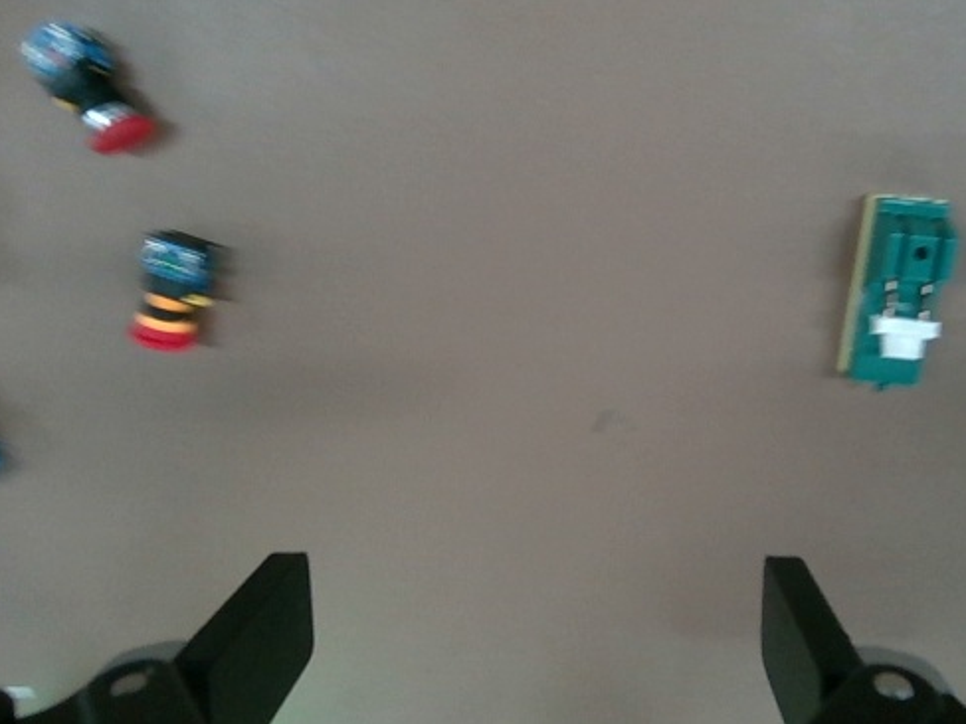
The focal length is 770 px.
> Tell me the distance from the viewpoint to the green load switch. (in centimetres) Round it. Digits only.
46
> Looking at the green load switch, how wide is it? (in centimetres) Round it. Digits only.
5
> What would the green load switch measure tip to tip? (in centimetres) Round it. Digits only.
12
